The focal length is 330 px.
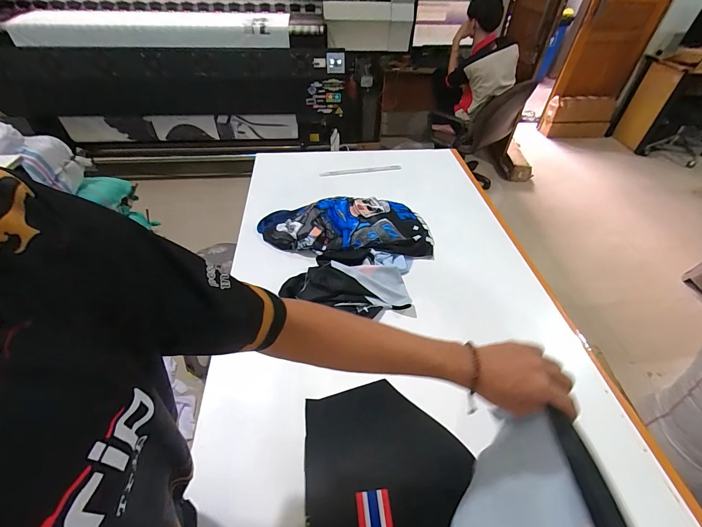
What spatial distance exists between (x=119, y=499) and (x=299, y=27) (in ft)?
7.877

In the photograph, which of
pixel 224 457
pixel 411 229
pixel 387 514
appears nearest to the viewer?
pixel 387 514

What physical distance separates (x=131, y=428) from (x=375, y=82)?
2652mm

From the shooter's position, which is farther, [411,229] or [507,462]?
[411,229]

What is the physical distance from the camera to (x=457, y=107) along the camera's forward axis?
2.028 meters

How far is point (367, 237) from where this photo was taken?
868mm

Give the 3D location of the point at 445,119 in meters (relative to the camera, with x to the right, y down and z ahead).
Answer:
(0.614, -0.939, 2.149)

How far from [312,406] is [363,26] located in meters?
2.187

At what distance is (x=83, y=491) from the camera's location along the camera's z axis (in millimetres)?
201

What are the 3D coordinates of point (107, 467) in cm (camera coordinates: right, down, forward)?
(-15.9, 13.3, 21.5)

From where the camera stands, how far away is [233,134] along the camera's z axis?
2506 millimetres

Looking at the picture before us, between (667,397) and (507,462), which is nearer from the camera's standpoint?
(507,462)

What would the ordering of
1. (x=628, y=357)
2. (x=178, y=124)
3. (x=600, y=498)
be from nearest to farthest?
(x=600, y=498) < (x=628, y=357) < (x=178, y=124)

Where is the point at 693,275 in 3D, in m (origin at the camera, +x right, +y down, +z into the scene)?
(1.925, 0.066, 1.851)

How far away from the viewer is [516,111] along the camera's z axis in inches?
75.96

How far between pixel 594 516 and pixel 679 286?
219.2 cm

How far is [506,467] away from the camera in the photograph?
431 millimetres

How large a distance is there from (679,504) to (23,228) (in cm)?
86.0

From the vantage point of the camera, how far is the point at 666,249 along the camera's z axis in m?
2.024

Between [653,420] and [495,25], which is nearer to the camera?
[653,420]

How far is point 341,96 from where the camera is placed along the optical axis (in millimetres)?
2118

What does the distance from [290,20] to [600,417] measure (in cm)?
274.1

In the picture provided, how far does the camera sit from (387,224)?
2.880 feet
